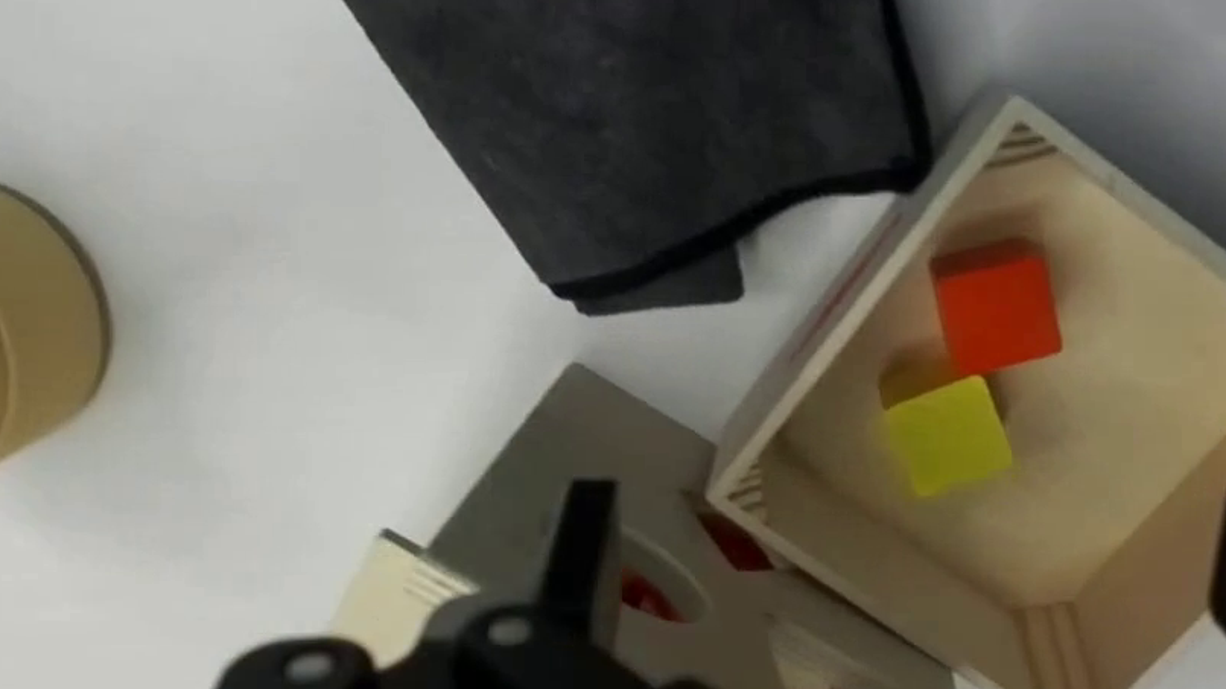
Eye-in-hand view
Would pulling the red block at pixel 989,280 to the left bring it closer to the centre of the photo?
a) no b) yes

b)

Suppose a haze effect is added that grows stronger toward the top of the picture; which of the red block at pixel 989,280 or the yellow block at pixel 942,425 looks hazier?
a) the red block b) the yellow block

a)

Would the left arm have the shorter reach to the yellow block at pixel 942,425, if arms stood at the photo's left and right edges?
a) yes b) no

b)

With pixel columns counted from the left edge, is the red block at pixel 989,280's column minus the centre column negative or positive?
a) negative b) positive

b)

